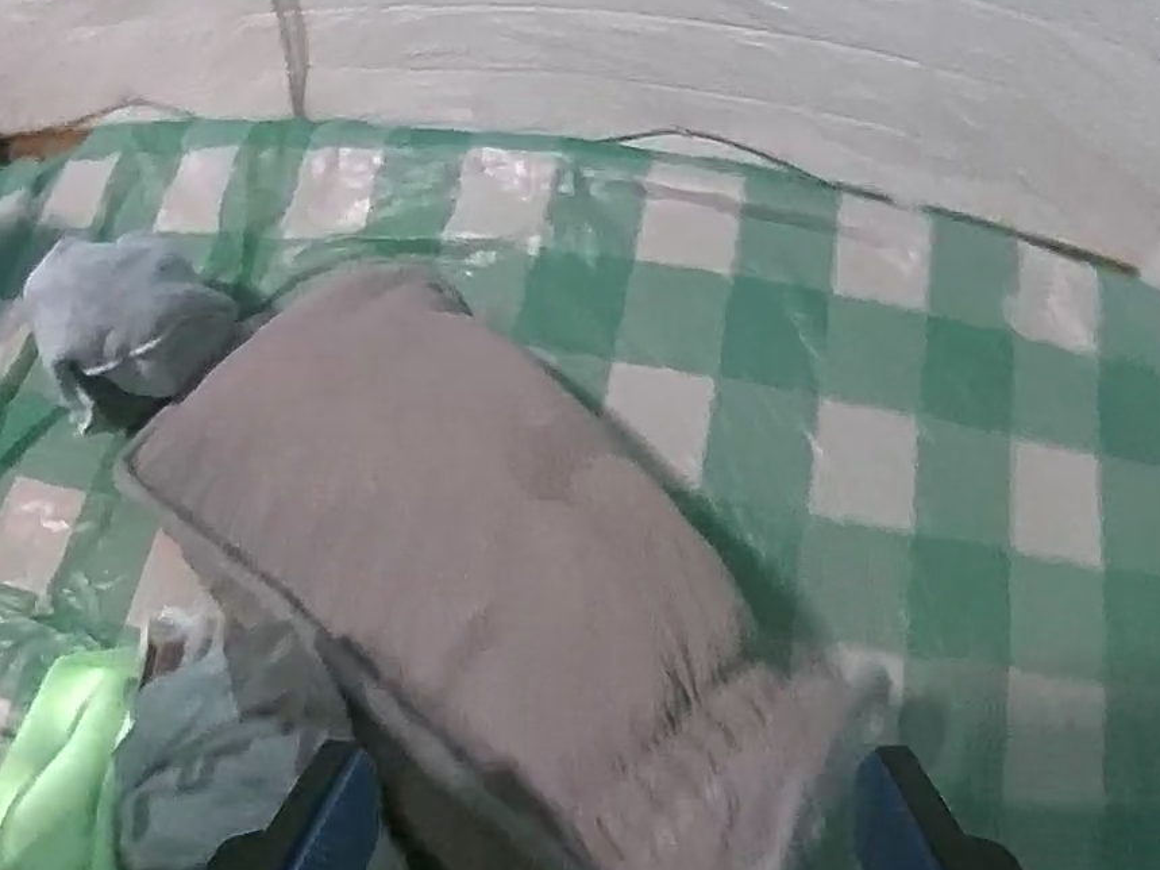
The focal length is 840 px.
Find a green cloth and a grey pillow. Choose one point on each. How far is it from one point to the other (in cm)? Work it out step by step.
Green cloth: at (1155, 565), depth ≈ 20.8 cm
Grey pillow: at (374, 473), depth ≈ 17.6 cm
Gap in the image plane ≈ 21.2 cm
Depth gap = 20.8 − 17.6 = 3.2 cm
Distance = √(gap in the image plane² + depth gap²) = √(21.2² + 3.2²) = 21.4 cm
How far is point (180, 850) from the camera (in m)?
0.12
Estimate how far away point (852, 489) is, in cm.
22.0
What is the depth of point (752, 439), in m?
0.23
